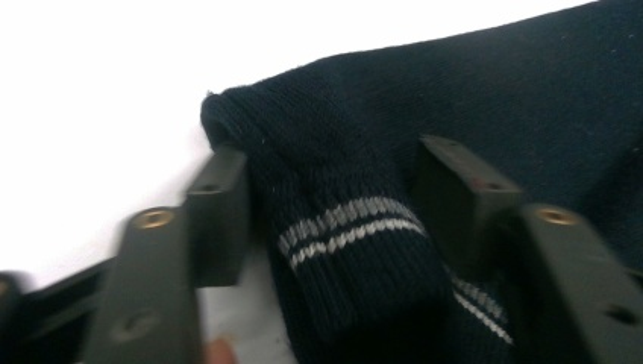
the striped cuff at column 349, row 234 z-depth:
0.09 m
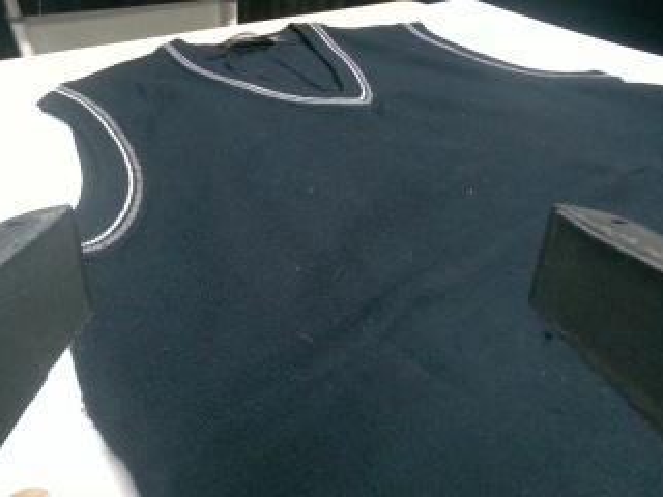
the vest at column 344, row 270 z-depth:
0.20 m
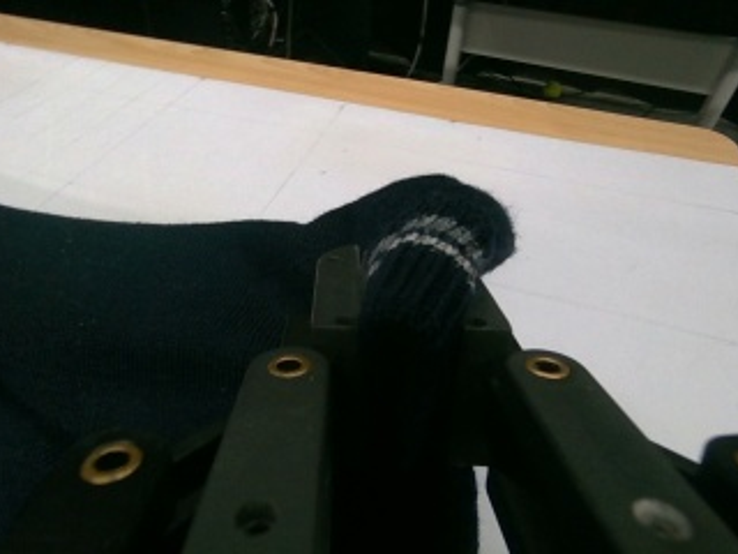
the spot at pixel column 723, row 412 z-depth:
0.20 m
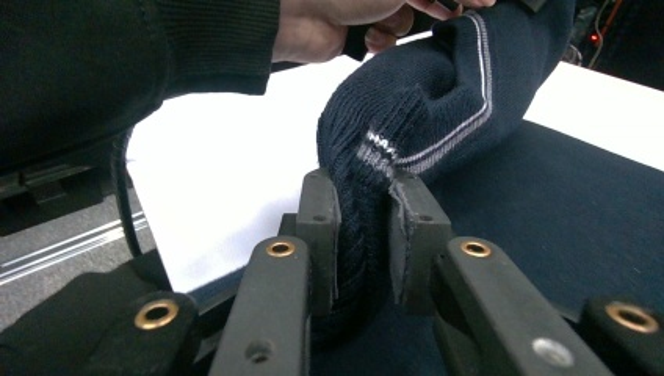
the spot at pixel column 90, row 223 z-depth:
1.18 m
